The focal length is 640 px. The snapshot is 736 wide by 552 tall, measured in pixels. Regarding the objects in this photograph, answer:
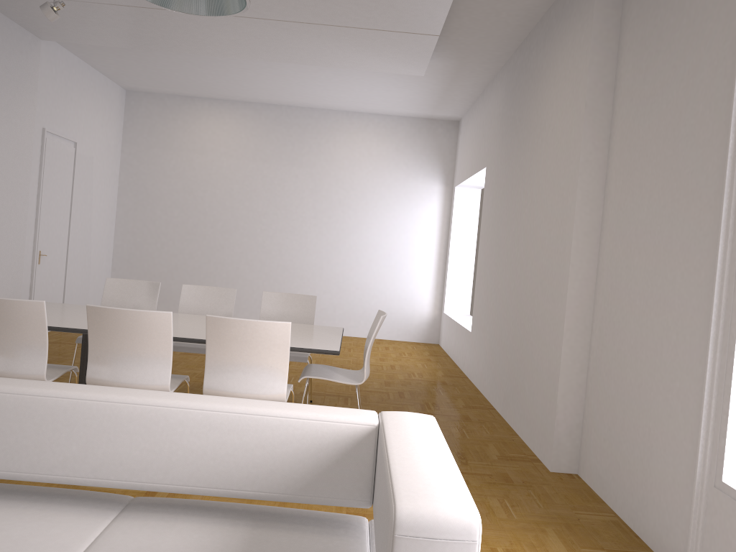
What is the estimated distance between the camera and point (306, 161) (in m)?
9.92

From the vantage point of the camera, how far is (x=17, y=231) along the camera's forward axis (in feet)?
22.2

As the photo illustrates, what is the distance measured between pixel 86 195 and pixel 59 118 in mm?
1294

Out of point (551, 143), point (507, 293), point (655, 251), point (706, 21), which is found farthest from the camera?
point (507, 293)

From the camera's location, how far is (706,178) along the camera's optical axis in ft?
9.75

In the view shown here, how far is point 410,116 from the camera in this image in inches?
389

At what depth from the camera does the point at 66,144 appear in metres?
8.05

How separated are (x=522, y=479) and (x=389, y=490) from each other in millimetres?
2945

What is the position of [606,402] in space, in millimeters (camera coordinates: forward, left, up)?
(3881, -1451, -850)

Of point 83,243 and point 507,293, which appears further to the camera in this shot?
point 83,243

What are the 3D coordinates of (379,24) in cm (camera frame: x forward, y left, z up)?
(552, -10, 207)

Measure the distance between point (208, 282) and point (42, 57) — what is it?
3.94m

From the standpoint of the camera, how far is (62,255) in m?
8.17

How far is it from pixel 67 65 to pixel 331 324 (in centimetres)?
509

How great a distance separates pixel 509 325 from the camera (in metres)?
5.66

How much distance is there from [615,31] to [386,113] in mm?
5841

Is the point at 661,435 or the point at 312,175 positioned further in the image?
the point at 312,175

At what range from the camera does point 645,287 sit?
11.5 ft

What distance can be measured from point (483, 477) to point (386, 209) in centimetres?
634

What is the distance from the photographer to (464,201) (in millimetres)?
9742

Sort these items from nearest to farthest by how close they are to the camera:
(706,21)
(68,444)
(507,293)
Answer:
(68,444), (706,21), (507,293)

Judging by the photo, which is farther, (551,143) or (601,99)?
(551,143)

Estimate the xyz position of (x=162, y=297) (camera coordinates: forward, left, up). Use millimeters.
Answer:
(9922, 3195, -538)
